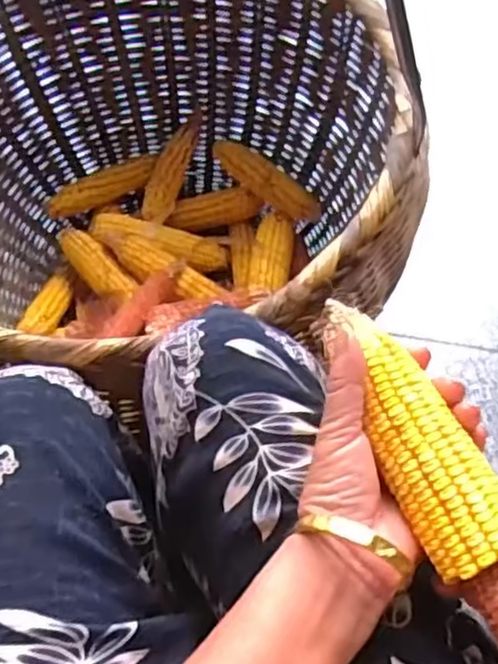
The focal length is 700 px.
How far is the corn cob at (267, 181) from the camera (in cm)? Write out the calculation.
Edge pixels: (213, 144), (319, 217)
True size ≈ 15.7 cm
Apparent size = sqrt((319 - 213)^2 + (217 - 144)^2) = 129 px
Depth = focal length * true size / apparent size = 700 * 15.7 / 129 = 85.2 cm
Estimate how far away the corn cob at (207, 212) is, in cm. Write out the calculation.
Edge pixels: (164, 223), (261, 199)
True size ≈ 12.6 cm
Apparent size = sqrt((261 - 164)^2 + (223 - 199)^2) = 100 px
Depth = focal length * true size / apparent size = 700 * 12.6 / 100 = 88.2 cm
